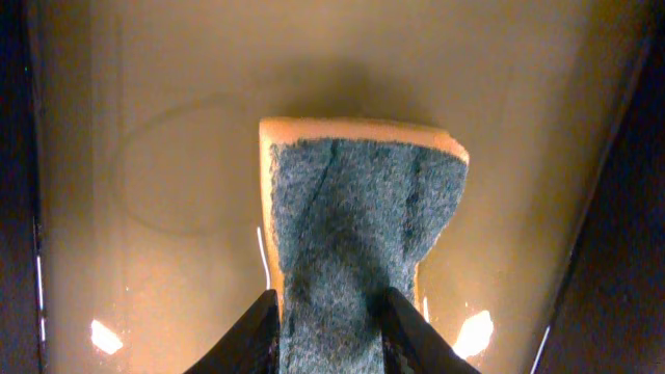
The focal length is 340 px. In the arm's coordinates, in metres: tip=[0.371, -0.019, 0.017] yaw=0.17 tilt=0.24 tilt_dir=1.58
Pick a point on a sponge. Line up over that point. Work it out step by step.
Sponge: at (364, 177)
Spot straight below the gripper: (330, 307)
Gap right in the image ≈ 0.008 m
Gap up in the image ≈ 0.038 m
Image right, in the arm's axes = (cos(yaw), sin(yaw)) = (cos(0.17), sin(0.17)) = (0.986, 0.169)
Image up, in the arm's axes = (-sin(yaw), cos(yaw)) = (-0.169, 0.986)
Move = gap right × image right + gap up × image up = 0.008 × (0.986, 0.169) + 0.038 × (-0.169, 0.986) = (0.001, 0.039) m
Target = tip + move = (0.371, -0.019) + (0.001, 0.039) = (0.372, 0.020) m
Distance to move = √(0.001² + 0.039²) = 0.039 m
Lined up before the move (within 0.02 m)? 0.039 ≥ 0.02, so no
